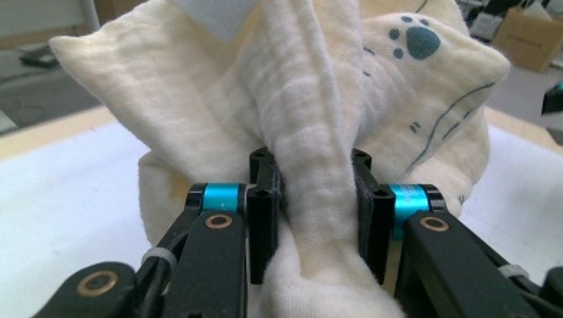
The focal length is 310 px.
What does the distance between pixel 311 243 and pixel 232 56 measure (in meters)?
0.086

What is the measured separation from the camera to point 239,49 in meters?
0.128

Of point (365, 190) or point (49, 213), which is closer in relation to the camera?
point (365, 190)

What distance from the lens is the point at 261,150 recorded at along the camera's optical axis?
11.4 centimetres

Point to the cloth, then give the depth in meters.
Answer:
(416, 41), 0.134 meters

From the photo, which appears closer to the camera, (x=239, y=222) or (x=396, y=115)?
(x=239, y=222)

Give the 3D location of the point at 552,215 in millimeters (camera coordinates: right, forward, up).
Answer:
(259, 302, -54)

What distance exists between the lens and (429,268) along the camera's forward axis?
6.1 centimetres

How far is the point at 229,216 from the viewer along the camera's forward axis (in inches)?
2.92

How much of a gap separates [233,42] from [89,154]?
0.808ft

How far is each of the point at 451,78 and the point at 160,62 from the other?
121mm

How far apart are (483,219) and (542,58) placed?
9.675 feet

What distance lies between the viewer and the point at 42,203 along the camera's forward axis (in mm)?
252

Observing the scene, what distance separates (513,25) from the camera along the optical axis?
2404 mm

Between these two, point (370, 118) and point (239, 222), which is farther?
point (370, 118)

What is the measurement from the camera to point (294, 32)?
0.342 feet

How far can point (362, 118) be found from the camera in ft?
0.398

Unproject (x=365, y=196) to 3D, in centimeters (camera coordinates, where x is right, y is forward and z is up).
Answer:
(2.2, 8.3, -1.0)
